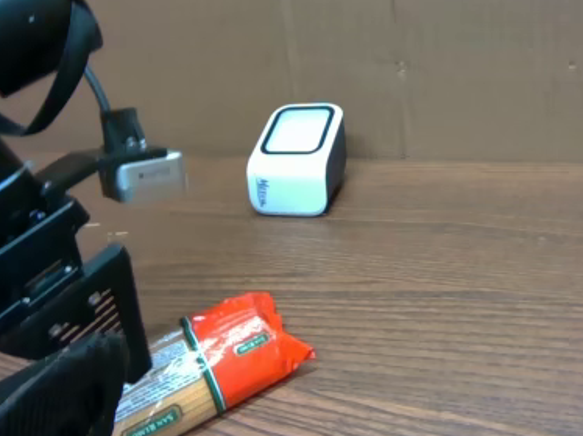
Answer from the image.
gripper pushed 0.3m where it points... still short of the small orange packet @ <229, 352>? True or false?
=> false
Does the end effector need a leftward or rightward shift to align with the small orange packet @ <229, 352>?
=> left
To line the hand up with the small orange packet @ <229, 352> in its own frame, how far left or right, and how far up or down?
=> left 0.087m / down 0.164m
